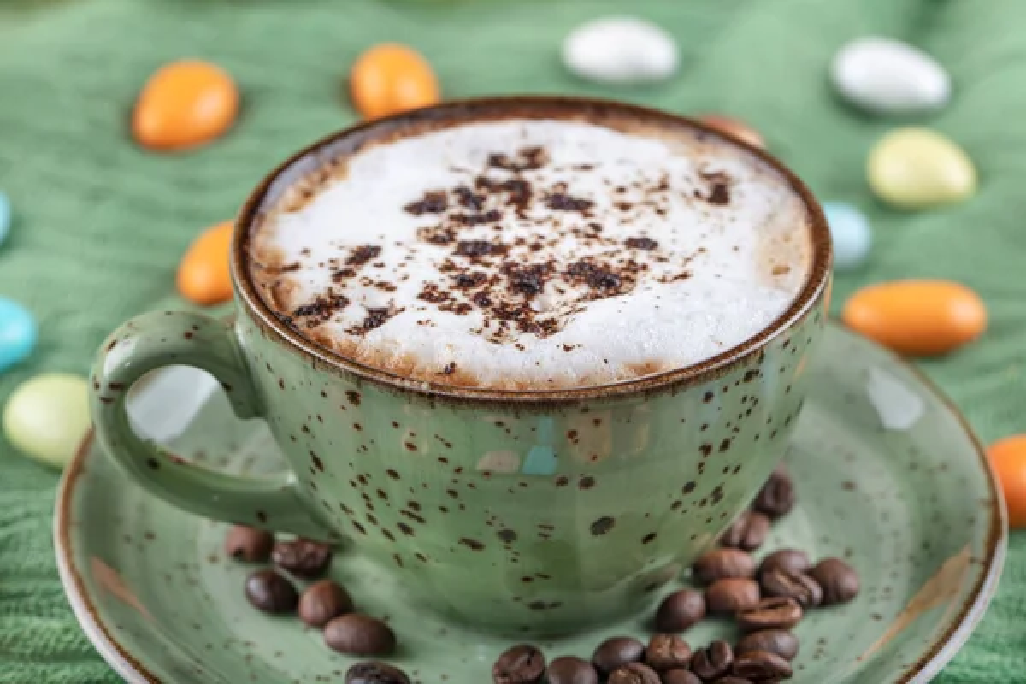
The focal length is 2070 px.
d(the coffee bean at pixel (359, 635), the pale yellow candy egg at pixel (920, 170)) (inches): 8.2
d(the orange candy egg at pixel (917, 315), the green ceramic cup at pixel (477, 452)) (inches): 5.9
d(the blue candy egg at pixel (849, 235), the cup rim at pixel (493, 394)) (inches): 7.1
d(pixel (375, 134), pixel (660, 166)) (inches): 1.9
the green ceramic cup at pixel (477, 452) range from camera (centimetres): 29.0
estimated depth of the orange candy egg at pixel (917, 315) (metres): 0.411
